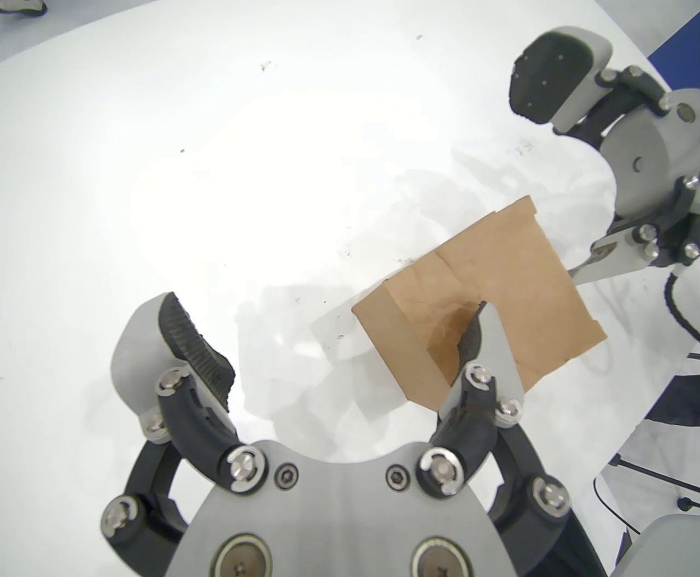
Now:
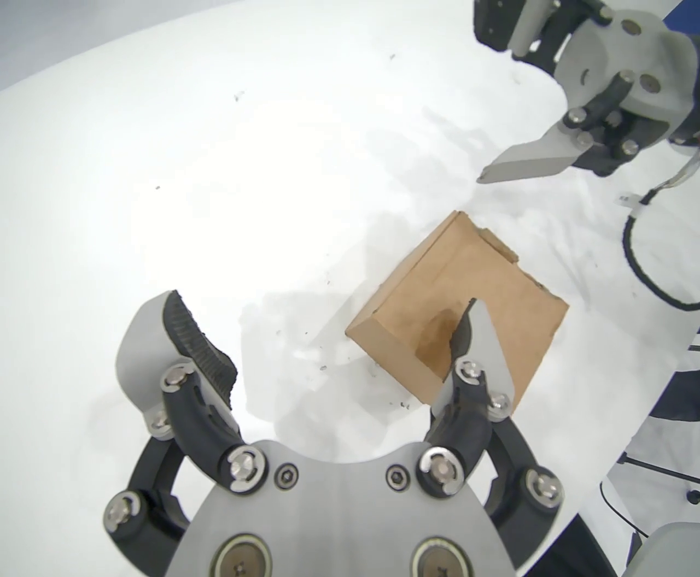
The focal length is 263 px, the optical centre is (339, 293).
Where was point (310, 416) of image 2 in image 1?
[312, 409]
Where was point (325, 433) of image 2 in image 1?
[327, 427]
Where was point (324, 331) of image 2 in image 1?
[328, 324]
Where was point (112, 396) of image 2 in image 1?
hidden
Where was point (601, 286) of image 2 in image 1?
[606, 285]
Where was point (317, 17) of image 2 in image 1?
out of view
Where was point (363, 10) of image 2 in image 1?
out of view
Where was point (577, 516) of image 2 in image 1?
[569, 511]
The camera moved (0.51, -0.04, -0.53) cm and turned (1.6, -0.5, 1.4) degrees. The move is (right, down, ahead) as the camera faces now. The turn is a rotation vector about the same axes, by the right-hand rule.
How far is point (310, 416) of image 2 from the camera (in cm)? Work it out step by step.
Match in image 1: (312, 409)
Lens distortion: small
Corrected for the turn = (312, 409) rotated by (-1.6, 0.5, -1.4) degrees = (317, 418)
Parallax in x = 317 - 310 = 7 px, too small to triangulate
Depth ≈ 18.0 cm
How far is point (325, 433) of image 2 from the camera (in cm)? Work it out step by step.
Match in image 1: (327, 427)
Lens distortion: small
Corrected for the turn = (327, 427) rotated by (-1.6, 0.5, -1.4) degrees = (333, 437)
Parallax in x = 333 - 325 = 8 px, too small to triangulate
Depth ≈ 17.9 cm
